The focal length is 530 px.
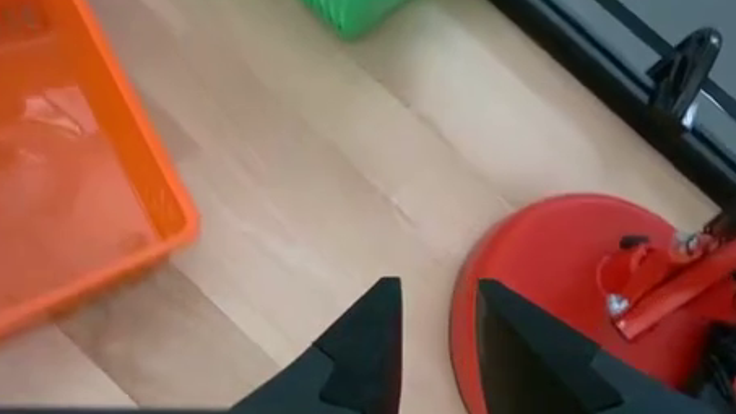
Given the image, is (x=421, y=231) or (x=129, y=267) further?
(x=421, y=231)

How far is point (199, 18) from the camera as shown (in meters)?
0.285

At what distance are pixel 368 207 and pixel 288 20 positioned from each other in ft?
0.388

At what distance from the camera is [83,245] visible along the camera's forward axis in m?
0.228

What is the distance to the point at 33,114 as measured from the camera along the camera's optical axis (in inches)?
9.70

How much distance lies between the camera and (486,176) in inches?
11.04

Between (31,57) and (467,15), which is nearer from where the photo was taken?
(31,57)

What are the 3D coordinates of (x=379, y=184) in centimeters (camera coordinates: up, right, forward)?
(1.1, 0.6, 26.6)

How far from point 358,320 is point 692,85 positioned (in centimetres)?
30.3

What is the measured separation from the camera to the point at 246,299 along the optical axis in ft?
0.759

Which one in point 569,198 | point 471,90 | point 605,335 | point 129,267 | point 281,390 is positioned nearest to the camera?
point 281,390

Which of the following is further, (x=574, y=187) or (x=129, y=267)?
(x=574, y=187)

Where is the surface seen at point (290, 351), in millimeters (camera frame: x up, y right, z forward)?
(-62, -33, 226)

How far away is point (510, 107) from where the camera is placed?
0.994 feet

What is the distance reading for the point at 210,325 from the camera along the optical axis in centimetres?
22.4

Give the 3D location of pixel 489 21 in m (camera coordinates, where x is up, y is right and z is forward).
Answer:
(0.115, 0.076, 0.326)

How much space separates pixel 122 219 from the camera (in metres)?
0.235

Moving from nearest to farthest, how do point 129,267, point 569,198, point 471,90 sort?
point 129,267
point 569,198
point 471,90

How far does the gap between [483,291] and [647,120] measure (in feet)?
0.884

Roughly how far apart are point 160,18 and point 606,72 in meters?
0.255

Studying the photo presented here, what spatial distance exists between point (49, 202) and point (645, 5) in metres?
1.787

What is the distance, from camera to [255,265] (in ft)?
0.781

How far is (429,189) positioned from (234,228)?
9.9 centimetres
